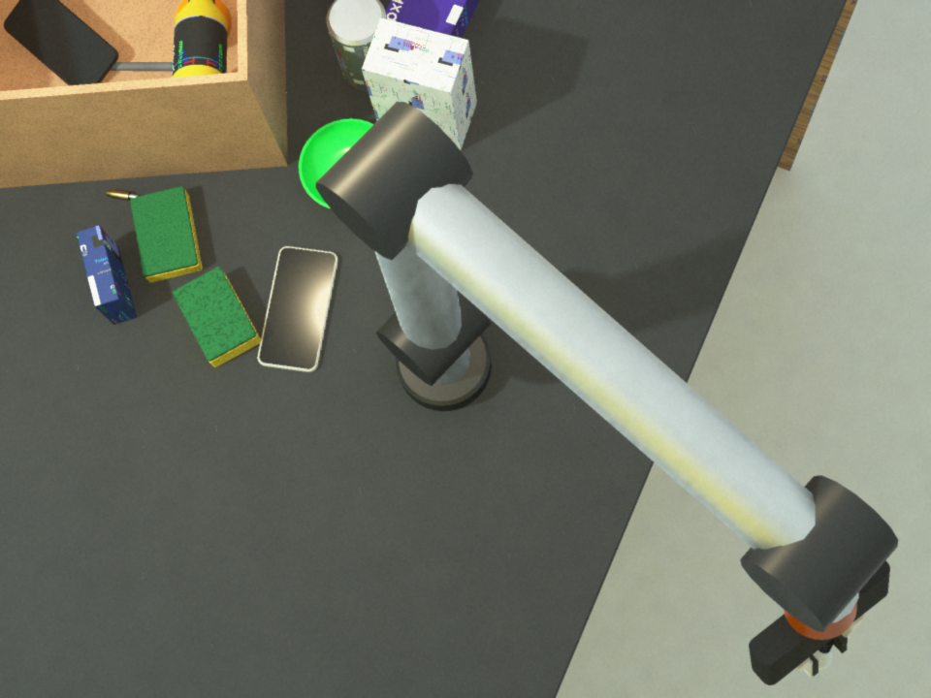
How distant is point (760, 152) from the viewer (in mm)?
1607

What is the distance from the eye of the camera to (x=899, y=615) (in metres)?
2.23

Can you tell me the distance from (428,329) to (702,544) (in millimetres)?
1101

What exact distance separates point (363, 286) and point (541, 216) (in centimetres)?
21.7

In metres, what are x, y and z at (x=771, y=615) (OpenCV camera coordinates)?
(0.484, 0.421, 2.238)

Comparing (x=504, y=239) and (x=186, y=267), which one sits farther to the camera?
(x=186, y=267)

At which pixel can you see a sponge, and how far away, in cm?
(216, 317), 156.2 cm

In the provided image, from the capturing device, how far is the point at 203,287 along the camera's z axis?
157.3 centimetres

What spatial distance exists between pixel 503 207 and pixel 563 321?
0.62 metres

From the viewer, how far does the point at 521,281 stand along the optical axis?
1.01m

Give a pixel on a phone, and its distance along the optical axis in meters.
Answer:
[298,309], 1.584 meters

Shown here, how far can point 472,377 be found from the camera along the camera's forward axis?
1.52m

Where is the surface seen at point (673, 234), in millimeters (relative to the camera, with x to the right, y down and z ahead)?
(234, -129, 1588)

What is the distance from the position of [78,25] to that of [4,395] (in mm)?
446

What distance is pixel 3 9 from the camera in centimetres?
171.8

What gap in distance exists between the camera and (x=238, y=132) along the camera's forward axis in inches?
60.89

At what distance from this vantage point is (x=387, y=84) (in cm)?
151.7

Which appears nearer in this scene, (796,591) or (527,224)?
(796,591)

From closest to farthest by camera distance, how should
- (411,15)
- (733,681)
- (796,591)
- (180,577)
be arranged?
(796,591)
(180,577)
(411,15)
(733,681)
